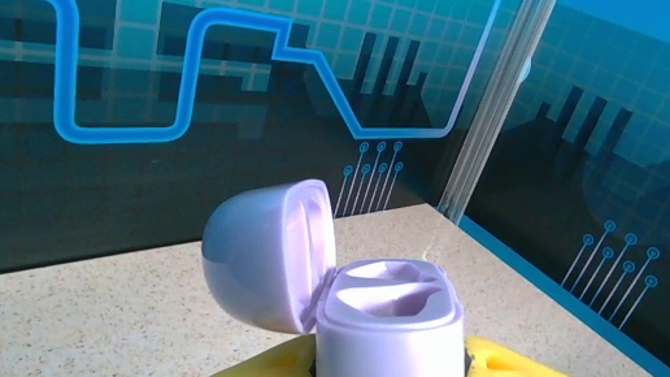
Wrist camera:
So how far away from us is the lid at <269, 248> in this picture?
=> 0.076 meters, roughly.
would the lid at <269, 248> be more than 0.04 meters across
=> No.
